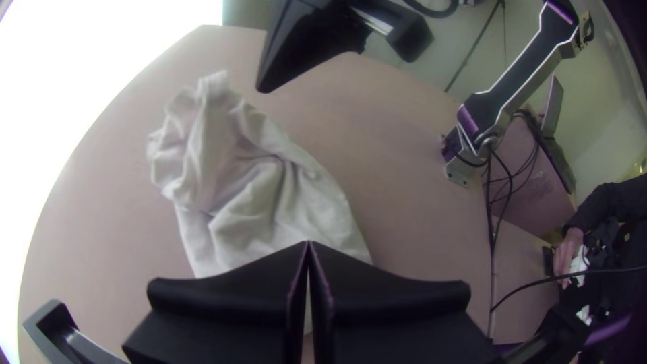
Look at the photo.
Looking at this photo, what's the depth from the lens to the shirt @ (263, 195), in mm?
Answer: 222 mm.
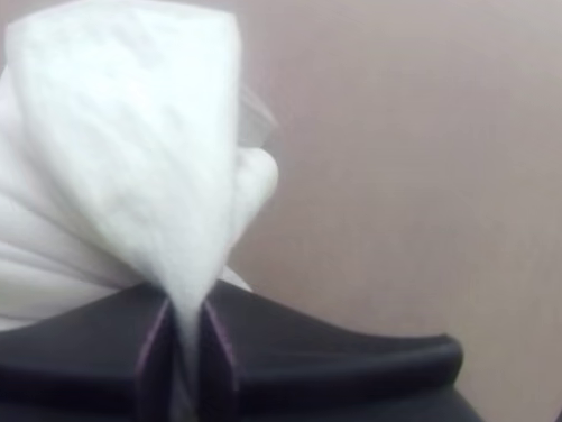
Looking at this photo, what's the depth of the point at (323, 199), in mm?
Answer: 228 mm.
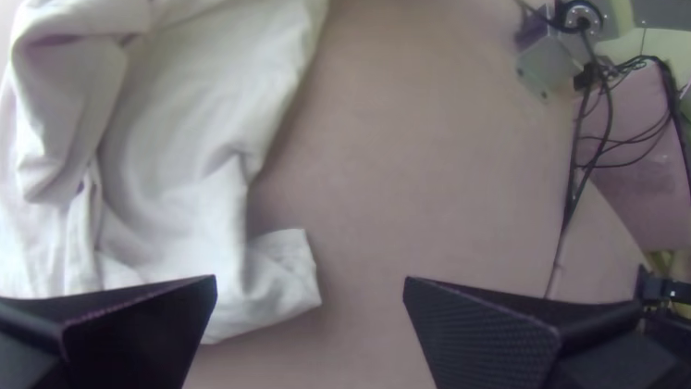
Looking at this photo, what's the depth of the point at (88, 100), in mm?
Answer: 140 mm.
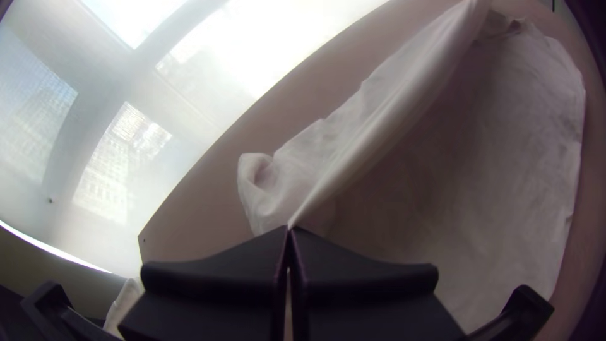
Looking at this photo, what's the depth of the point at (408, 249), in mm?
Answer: 147 mm.
